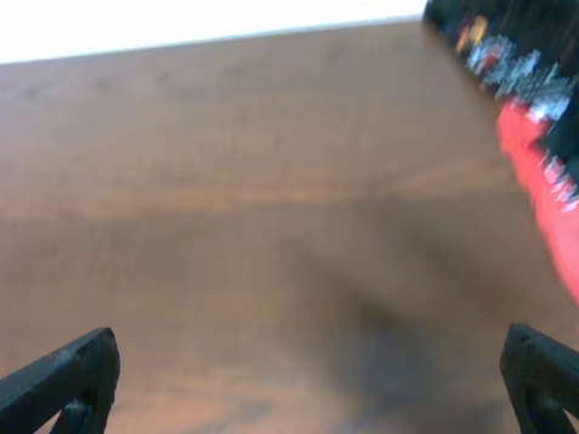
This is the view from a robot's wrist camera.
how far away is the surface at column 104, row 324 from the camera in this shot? 13.0 inches
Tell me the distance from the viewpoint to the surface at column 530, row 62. 16.4 inches
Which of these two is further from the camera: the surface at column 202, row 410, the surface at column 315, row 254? The surface at column 315, row 254
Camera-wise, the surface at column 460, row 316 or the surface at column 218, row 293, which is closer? The surface at column 460, row 316
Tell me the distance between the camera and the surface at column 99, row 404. 3.5 inches
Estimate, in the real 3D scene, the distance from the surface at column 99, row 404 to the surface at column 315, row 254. 10.2 inches
